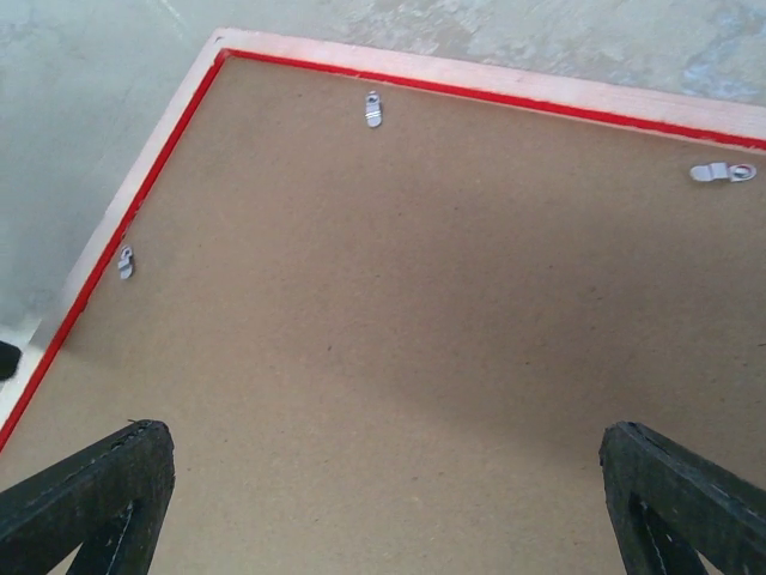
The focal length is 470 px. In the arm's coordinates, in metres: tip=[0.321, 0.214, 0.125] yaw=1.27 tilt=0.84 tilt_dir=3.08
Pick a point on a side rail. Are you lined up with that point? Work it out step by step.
Side rail: at (98, 254)
Where the gripper would land if it went straight down: (453, 453)
Offset right in the image ≈ -0.200 m
Offset up in the image ≈ 0.108 m
Image right, in the arm's axes = (cos(yaw), sin(yaw)) = (cos(1.27), sin(1.27)) = (0.296, 0.955)
Image up, in the arm's axes = (-sin(yaw), cos(yaw)) = (-0.955, 0.296)
Move = offset right × image right + offset up × image up = -0.200 × (0.296, 0.955) + 0.108 × (-0.955, 0.296) = (-0.162, -0.159) m
New position = tip + move = (0.321, 0.214) + (-0.162, -0.159) = (0.159, 0.055) m
Length of the move = √((-0.162)² + (-0.159)²) = 0.227 m
Lined up (within 0.02 m)? 0.227 ≥ 0.02, so no
